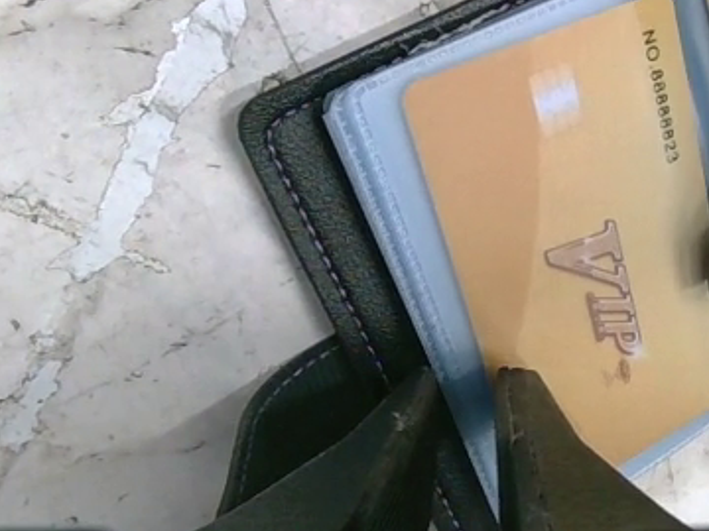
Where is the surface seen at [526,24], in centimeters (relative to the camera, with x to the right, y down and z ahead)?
(2.8, -4.0, 13.8)

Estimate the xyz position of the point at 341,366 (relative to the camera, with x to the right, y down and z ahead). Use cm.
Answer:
(-0.2, 1.7, 14.6)

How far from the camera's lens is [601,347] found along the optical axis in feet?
0.506

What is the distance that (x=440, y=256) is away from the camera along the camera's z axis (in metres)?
0.140

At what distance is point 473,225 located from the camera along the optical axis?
14.1cm

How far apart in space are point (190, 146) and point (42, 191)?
0.83 inches

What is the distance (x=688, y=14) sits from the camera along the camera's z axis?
0.486 feet

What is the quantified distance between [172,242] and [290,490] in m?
0.055

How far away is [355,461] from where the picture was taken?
10.0 centimetres

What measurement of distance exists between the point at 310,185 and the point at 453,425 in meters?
0.050

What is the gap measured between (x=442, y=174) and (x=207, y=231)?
0.037 m

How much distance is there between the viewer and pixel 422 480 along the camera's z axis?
4.66 inches

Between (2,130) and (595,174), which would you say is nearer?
(2,130)

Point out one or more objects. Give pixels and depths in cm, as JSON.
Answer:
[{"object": "tan VIP credit card", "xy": [572, 211], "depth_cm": 14.6}]

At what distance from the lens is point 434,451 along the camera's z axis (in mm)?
136

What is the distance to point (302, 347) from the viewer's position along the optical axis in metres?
0.147
